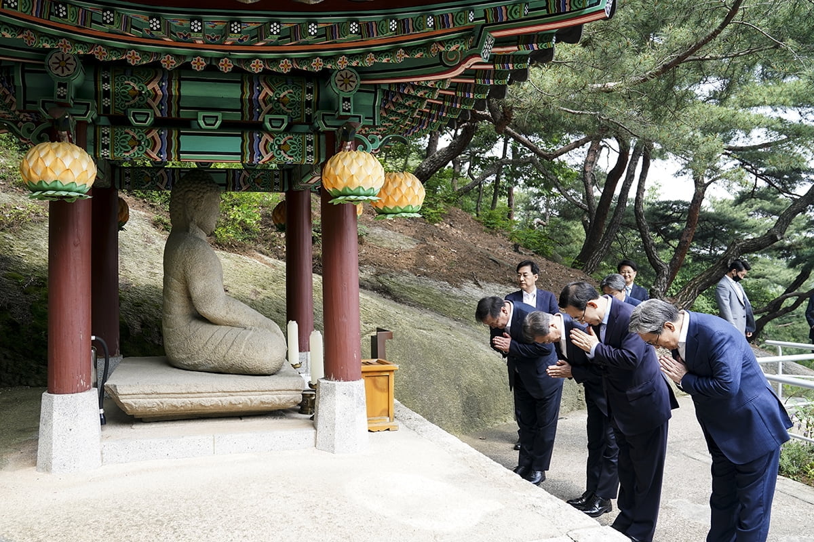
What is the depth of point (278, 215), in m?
8.359
